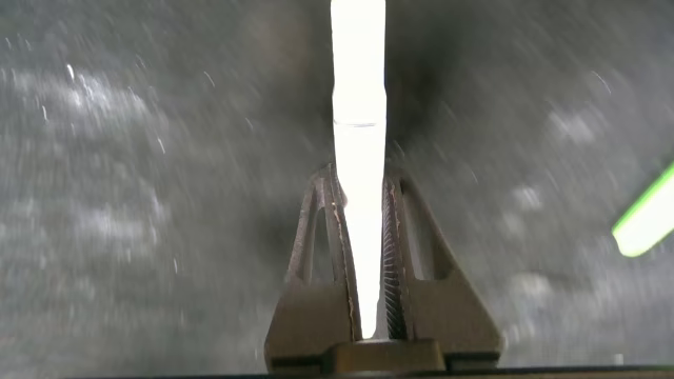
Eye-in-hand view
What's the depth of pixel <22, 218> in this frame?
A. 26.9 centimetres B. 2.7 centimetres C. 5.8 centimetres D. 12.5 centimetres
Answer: D. 12.5 centimetres
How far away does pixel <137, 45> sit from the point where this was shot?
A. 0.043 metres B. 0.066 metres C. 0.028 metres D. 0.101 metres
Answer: D. 0.101 metres
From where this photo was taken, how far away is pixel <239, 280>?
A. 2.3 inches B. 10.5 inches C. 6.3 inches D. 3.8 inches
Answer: C. 6.3 inches
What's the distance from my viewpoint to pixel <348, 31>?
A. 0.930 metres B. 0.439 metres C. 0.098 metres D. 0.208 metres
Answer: C. 0.098 metres
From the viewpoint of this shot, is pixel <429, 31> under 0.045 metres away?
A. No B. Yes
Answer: A. No
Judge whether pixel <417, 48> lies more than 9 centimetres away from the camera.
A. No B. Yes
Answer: B. Yes
